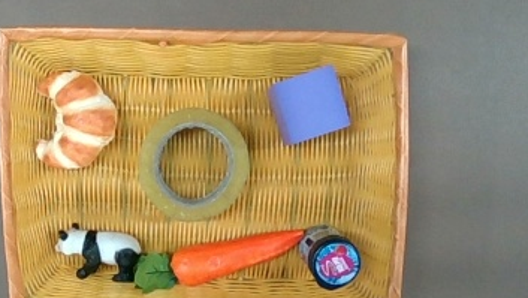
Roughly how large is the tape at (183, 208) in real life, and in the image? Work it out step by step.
Actual span ≈ 11.1 cm
Edges: (194, 108), (194, 219)
Apparent span = 219 − 108 = 111 px
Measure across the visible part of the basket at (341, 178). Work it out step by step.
Actual span ≈ 39.8 cm
Edges: (1, 172), (406, 179)
Apparent span = √((406 − 1)² + (179 − 172)²) = 405 px
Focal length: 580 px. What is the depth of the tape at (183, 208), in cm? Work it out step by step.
Distance from the camera = focal length × actual span ÷ apparent span = 580 × 11.1 ÷ 111 = 58.0 cm
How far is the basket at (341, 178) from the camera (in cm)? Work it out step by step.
Distance from the camera = focal length × actual span ÷ apparent span = 580 × 39.8 ÷ 405 = 57.0 cm
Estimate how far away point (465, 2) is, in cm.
60.1
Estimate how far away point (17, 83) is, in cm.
58.1
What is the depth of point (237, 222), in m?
0.635
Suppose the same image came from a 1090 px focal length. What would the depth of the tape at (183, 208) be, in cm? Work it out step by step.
Distance from the camera = focal length × actual span ÷ apparent span = 1090 × 11.1 ÷ 111 = 109.0 cm
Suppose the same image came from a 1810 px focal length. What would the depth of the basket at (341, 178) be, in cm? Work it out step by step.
Distance from the camera = focal length × actual span ÷ apparent span = 1810 × 39.8 ÷ 405 = 177.9 cm
